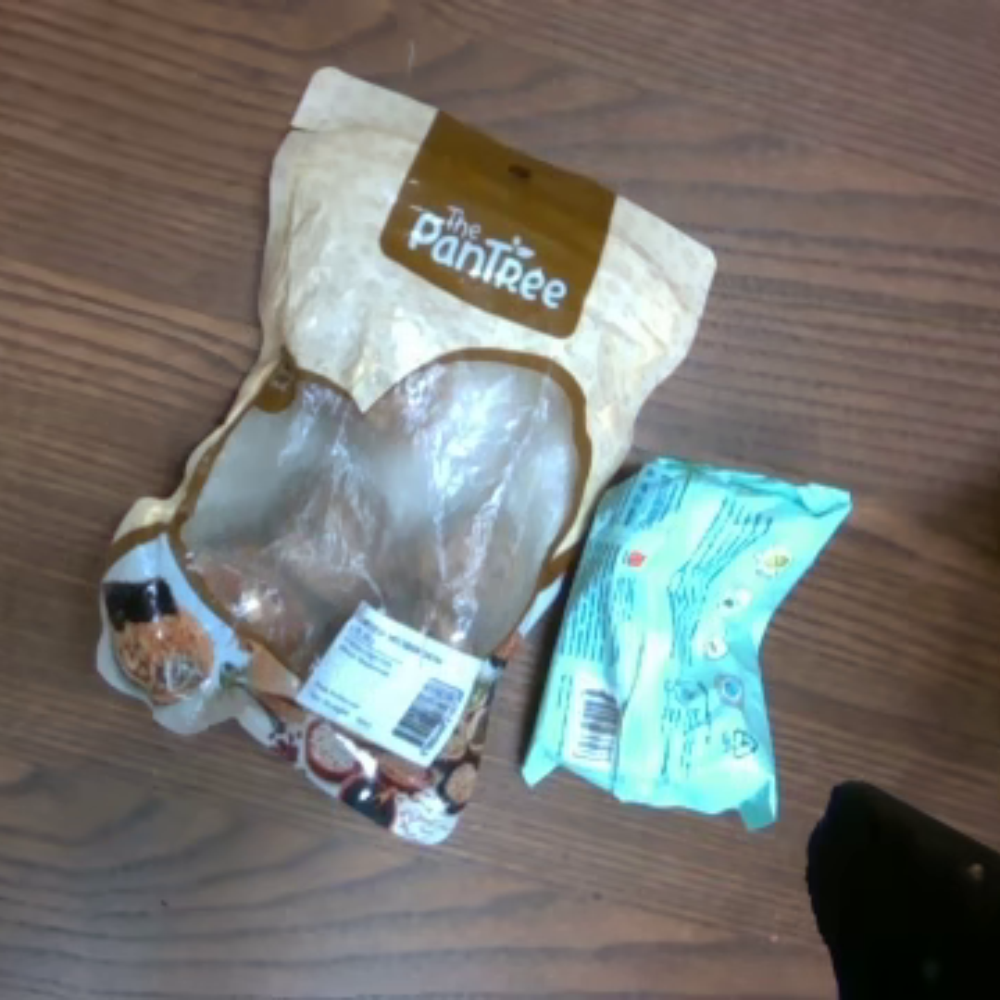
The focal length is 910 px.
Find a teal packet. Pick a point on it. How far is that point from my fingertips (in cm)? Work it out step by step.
Where the fingertips would meet: at (368, 821), depth ≈ 9.5 cm
Teal packet: at (712, 531), depth ≈ 28.6 cm
Ahead = object depth − fingertip depth = 28.6 − 9.5 = 19.1 cm
Right of the fingertips ≈ 10.7 cm
Down from the fingertips ≈ -2.4 cm
Distance = √(ahead² + right² + down²) = √(19.1² + 10.7² + (-2.4)²) = 22.0 cm
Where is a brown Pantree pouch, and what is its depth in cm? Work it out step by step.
Pixel: (329, 584)
Edge pixels: (254, 736), (527, 155)
Size in the image = √((527 − 254)² + (736 − 155)²) = 642 px
True size ≈ 21.2 cm
Depth = focal length × true size / size in the image = 910 × 21.2 / 642 = 30.0 cm
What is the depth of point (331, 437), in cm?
27.4
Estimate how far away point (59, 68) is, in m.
0.305
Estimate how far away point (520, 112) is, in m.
0.319
